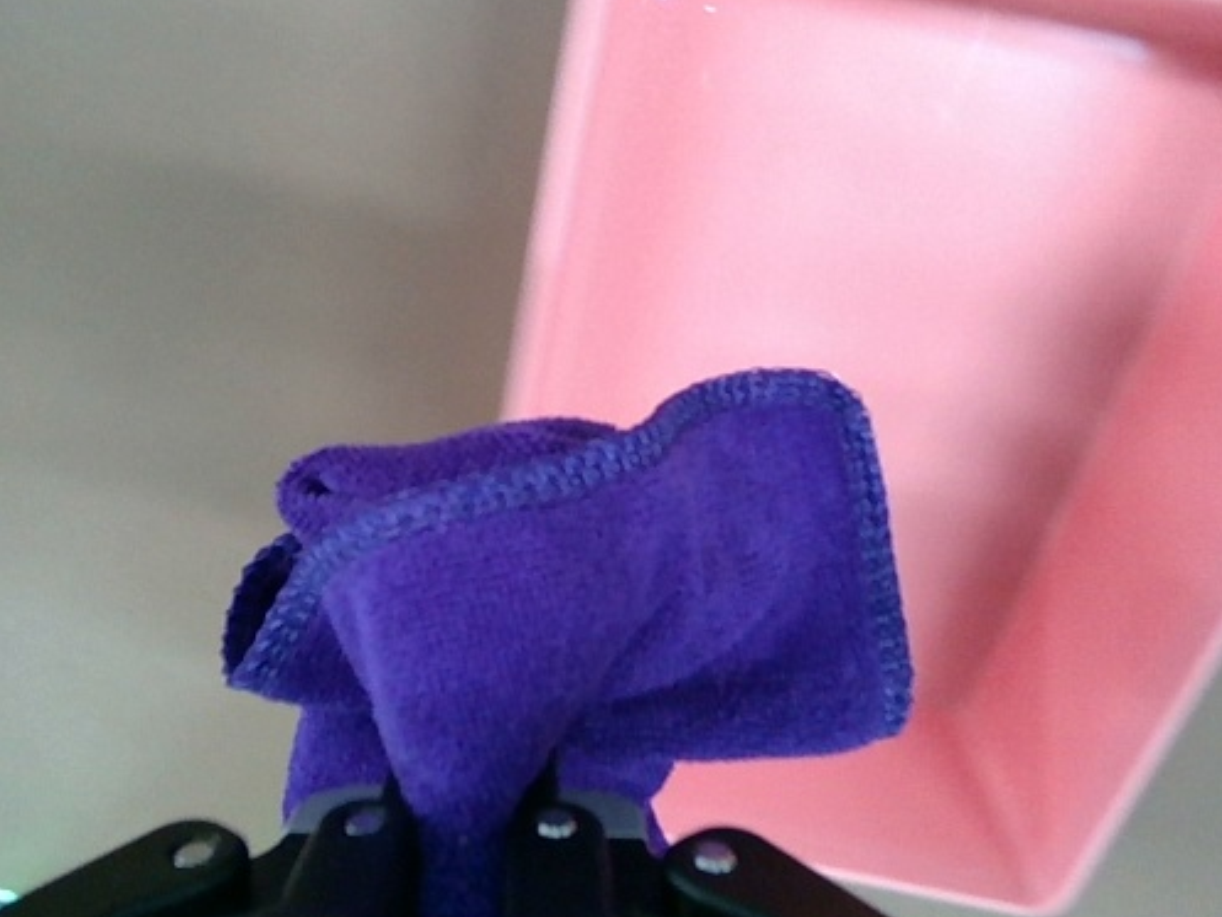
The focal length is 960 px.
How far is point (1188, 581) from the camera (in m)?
0.319
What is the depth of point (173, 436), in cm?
42.1
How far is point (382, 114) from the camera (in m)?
0.353
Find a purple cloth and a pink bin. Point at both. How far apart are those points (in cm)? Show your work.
Purple cloth: at (483, 601), depth ≈ 12.3 cm
Pink bin: at (992, 175), depth ≈ 34.1 cm
Difference in the image plane ≈ 20.0 cm
Depth difference = 34.1 - 12.3 = 21.8 cm
Total distance = √(difference in the image plane² + depth difference²) = √(20.0² + 21.8²) = 29.6 cm
